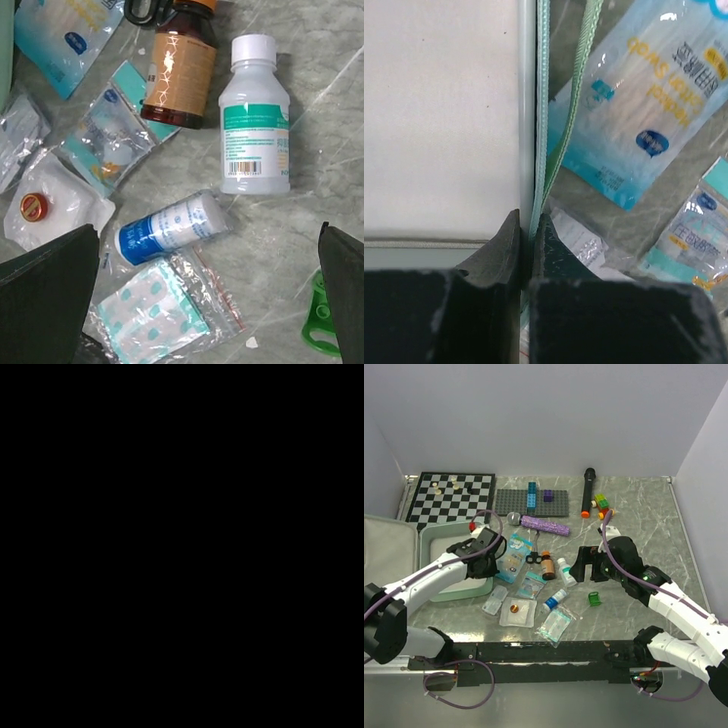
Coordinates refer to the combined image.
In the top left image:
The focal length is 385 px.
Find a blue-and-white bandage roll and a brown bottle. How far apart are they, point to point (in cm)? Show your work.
Blue-and-white bandage roll: pixel (171, 227), depth ≈ 27.3 cm
Brown bottle: pixel (178, 61), depth ≈ 25.1 cm
Difference in the image plane ≈ 11.2 cm
Depth difference = 27.3 - 25.1 = 2.2 cm
Distance = √(difference in the image plane² + depth difference²) = √(11.2² + 2.2²) = 11.4 cm
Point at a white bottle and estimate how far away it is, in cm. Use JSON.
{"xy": [253, 119], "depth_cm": 23.0}
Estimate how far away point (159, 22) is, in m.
0.299
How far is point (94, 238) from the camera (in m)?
0.143
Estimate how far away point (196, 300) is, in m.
0.299
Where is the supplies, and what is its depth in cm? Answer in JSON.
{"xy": [210, 314], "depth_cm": 29.4}
